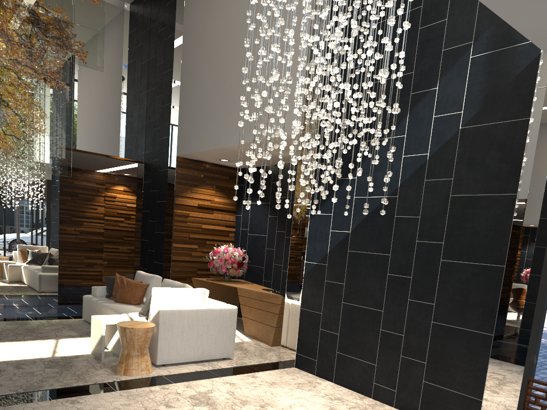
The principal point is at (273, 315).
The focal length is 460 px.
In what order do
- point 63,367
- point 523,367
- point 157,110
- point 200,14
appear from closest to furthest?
point 523,367, point 63,367, point 200,14, point 157,110

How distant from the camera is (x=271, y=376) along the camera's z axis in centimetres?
520

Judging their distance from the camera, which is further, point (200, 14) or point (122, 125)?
point (122, 125)

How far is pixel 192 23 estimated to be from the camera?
735 centimetres

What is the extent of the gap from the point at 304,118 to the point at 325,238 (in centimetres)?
146

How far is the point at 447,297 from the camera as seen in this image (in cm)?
404

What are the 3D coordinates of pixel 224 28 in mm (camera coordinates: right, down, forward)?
(-703, -4141, 6629)

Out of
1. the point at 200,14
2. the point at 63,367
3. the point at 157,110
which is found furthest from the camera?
the point at 157,110

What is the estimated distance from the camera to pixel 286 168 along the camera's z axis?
7.64m

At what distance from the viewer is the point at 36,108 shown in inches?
271

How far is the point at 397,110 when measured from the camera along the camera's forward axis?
342cm

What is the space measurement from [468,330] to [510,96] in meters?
1.86

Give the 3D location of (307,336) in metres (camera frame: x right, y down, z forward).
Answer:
(0.40, 0.25, 5.46)

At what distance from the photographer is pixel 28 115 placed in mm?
6831

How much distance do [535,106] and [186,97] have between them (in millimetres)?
5702

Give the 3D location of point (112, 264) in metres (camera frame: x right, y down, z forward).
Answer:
(-4.13, -1.31, 11.85)

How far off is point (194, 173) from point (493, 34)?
549 centimetres

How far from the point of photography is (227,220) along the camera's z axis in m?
8.72

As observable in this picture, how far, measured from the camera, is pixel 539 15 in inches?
95.0

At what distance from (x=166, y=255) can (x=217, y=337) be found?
332 centimetres

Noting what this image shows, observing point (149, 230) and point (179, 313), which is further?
point (149, 230)

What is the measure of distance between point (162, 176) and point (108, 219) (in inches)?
153

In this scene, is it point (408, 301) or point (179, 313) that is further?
point (179, 313)
